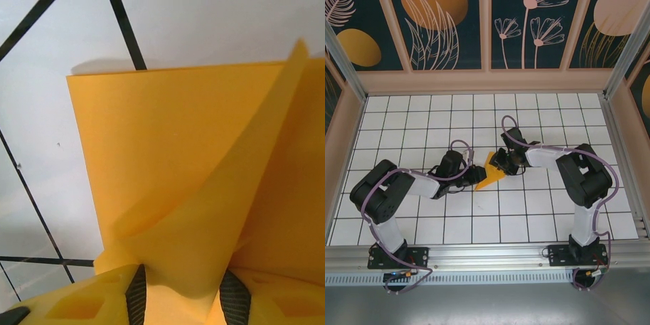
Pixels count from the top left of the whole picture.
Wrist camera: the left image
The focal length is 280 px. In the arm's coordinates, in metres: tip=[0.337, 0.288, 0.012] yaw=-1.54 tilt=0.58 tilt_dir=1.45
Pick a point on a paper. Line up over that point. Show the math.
Paper: pixel (168, 142)
Where the gripper would land: (188, 277)
Error right in the picture ≈ -0.008 m
Error up in the picture ≈ 0.044 m
Picture right, in the arm's axes = (cos(yaw), sin(yaw)) = (cos(-1.54), sin(-1.54)) = (0.031, -1.000)
Picture up, in the arm's axes = (-sin(yaw), cos(yaw)) = (1.000, 0.031)
Move = error right × picture right + error up × picture up = -0.008 × (0.031, -1.000) + 0.044 × (1.000, 0.031) = (0.044, 0.009) m
Goal = tip + move = (0.337, 0.288) + (0.044, 0.009) = (0.381, 0.297) m
Length of the move = √(0.044² + 0.009²) = 0.045 m
Lined up to begin with (within 0.02 m)? 0.045 ≥ 0.02, so no
